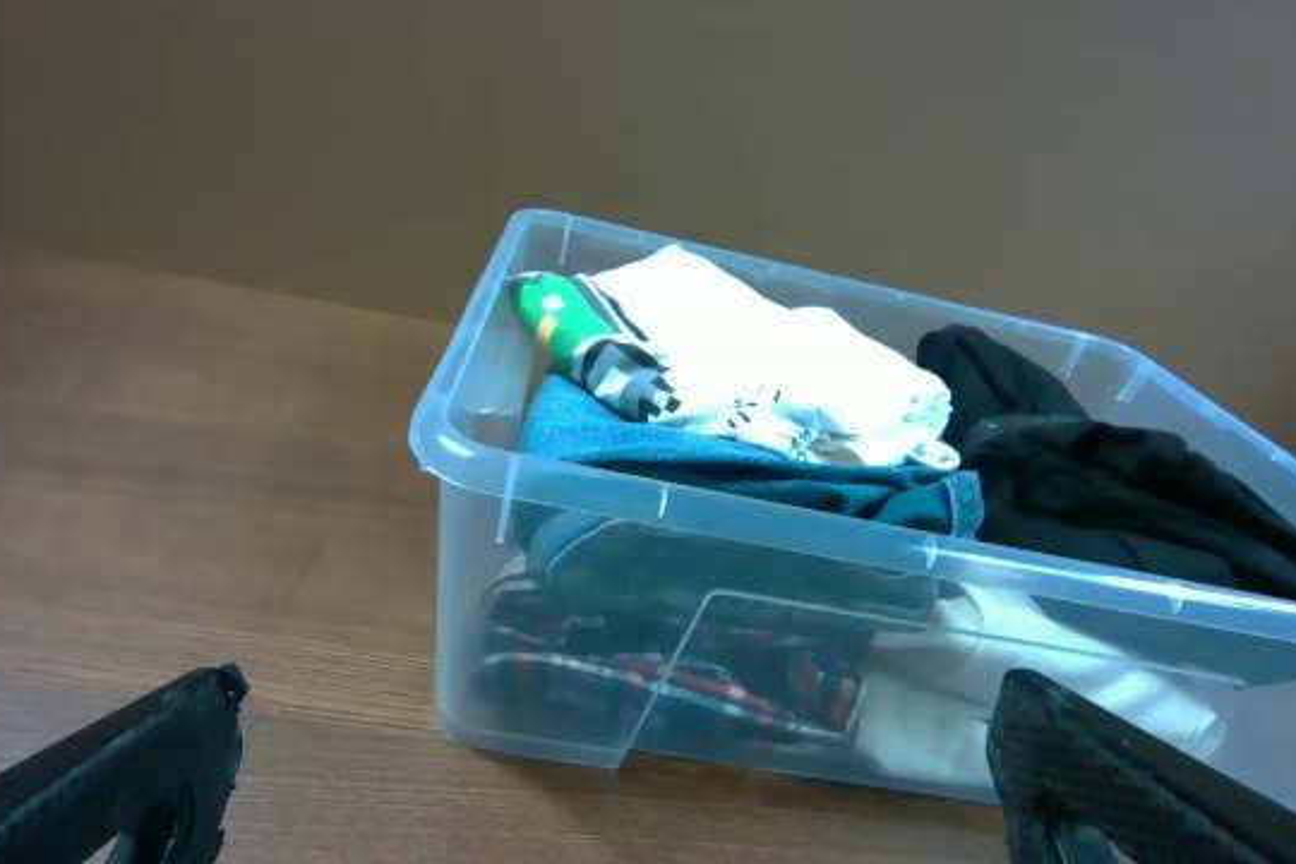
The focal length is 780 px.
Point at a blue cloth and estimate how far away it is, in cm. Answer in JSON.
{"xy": [910, 495], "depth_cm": 23.4}
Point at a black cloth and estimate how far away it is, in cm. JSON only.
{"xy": [1102, 493], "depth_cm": 32.6}
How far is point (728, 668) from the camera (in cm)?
26.7
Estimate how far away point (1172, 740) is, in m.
0.292
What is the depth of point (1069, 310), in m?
0.629
